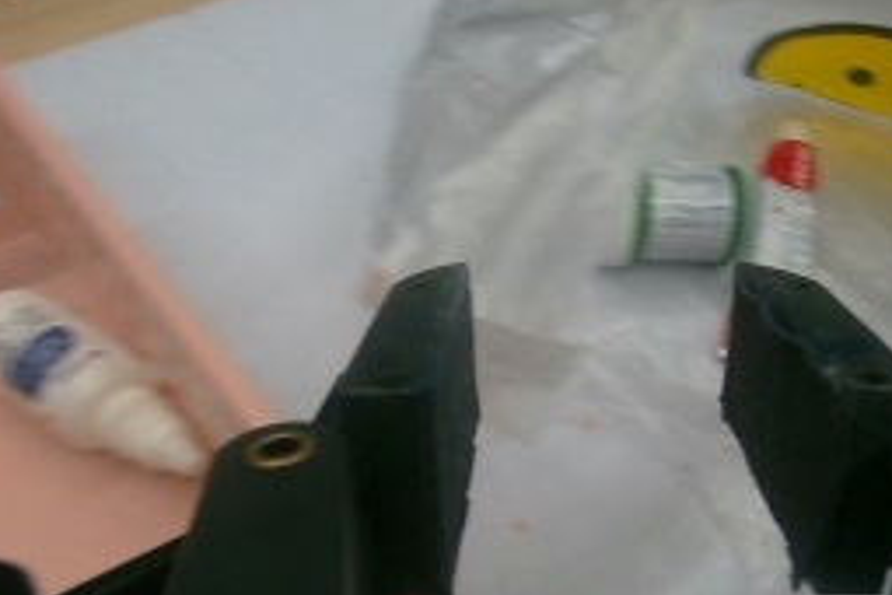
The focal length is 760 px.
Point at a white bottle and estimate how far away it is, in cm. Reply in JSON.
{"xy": [75, 379], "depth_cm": 21.4}
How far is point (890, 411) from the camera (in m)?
0.077
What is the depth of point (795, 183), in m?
0.321
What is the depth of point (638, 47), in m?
0.382
